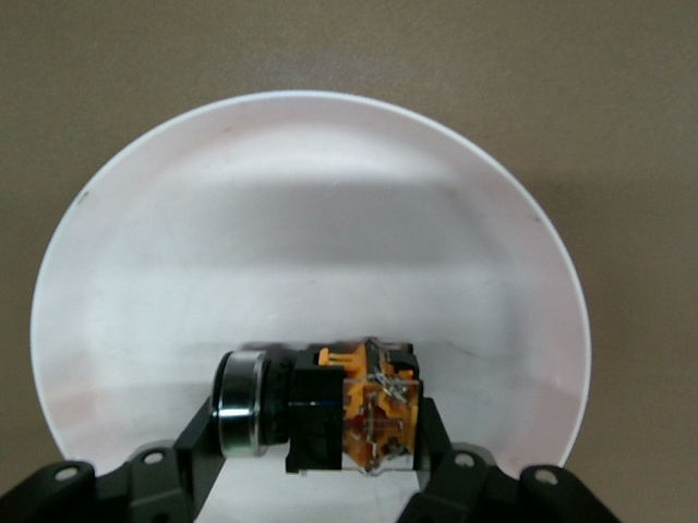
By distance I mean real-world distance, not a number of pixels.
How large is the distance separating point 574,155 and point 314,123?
0.283 ft

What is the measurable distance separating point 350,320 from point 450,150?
0.069 metres

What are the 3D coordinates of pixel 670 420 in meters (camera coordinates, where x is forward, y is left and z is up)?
(0.163, -0.124, -0.061)

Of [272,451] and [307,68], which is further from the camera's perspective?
[272,451]

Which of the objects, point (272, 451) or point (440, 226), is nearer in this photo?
point (440, 226)

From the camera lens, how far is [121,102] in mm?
140

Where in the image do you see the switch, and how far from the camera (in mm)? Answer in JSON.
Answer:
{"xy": [327, 410], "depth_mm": 130}

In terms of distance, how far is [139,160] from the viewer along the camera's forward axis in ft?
0.414

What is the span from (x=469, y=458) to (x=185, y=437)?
0.269 ft

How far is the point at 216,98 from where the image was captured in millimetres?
139

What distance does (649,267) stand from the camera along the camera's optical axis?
0.486 feet

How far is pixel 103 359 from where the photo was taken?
15.7cm

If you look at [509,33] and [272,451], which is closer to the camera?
[509,33]

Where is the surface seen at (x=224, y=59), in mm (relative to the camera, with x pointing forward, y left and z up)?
(135, 41, 66)

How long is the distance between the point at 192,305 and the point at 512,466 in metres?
0.132

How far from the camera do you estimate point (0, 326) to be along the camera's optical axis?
0.528 ft

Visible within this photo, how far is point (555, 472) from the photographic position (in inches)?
4.05

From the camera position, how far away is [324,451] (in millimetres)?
132
